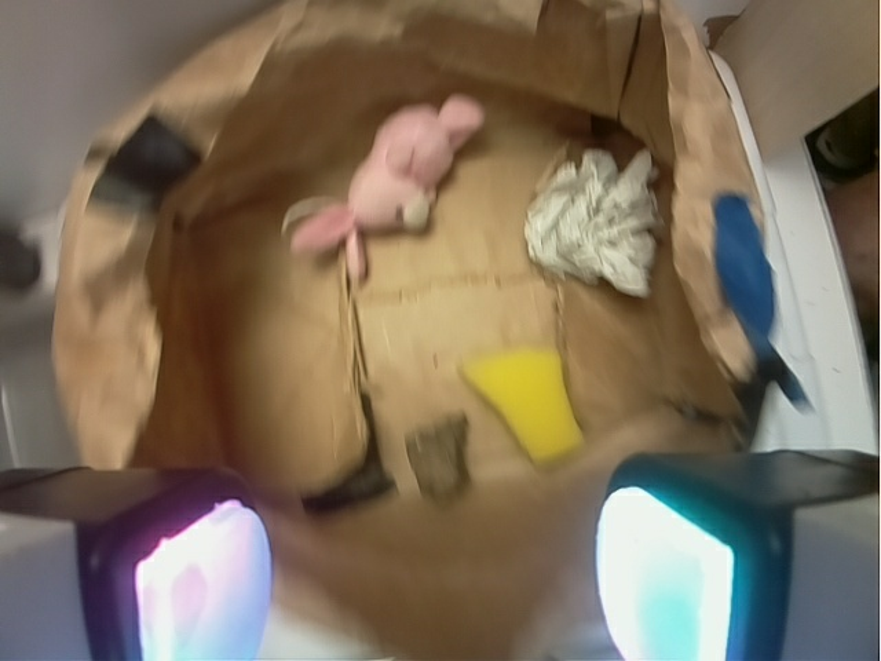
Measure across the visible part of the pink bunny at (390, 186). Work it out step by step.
Real size ≈ 10.5 cm
Opposite edges: (320, 251), (479, 105)
Size in the image = sqrt((479 - 320)^2 + (251 - 105)^2) = 216 px
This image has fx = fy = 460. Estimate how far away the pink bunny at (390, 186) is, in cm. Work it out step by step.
Depth = focal length * real size / size in the image = 460 * 10.5 / 216 = 22.4 cm
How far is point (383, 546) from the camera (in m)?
0.227
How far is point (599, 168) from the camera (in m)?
0.219
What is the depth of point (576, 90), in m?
0.187
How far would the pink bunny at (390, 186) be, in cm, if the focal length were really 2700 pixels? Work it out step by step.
Depth = focal length * real size / size in the image = 2700 * 10.5 / 216 = 131.2 cm
